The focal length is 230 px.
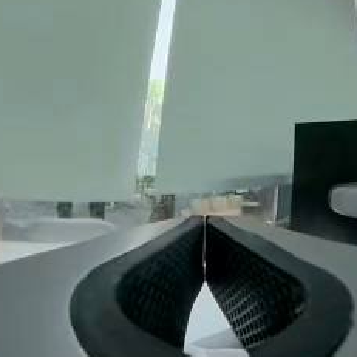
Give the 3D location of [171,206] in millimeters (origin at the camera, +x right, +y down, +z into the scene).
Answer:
(-35, 126, 1086)

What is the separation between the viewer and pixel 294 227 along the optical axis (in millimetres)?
695

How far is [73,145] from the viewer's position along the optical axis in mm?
655

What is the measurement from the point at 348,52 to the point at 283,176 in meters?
1.177

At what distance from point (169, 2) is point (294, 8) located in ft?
2.576

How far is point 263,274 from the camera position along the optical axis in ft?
0.263

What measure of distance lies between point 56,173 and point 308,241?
694mm

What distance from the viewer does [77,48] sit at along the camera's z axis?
1.912 ft

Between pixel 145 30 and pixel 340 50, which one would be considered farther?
pixel 340 50

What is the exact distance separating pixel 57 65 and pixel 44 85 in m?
0.070

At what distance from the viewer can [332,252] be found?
0.074 m

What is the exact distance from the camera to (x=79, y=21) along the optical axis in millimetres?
559

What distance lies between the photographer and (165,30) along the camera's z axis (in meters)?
0.672

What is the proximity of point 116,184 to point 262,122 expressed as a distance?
0.623 meters

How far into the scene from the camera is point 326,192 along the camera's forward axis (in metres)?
0.594

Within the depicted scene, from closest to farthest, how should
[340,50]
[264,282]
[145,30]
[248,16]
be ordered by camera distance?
[264,282] < [145,30] < [248,16] < [340,50]

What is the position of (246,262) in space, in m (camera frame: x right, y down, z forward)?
(0.025, 0.033, 0.089)

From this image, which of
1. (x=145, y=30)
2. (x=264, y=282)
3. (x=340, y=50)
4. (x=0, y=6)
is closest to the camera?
(x=264, y=282)

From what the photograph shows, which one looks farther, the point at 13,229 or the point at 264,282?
the point at 13,229

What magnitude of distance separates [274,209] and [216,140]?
61.2cm

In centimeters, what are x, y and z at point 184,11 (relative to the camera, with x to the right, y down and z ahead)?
(1.1, -57.8, 67.1)

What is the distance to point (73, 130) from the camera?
64.4 cm
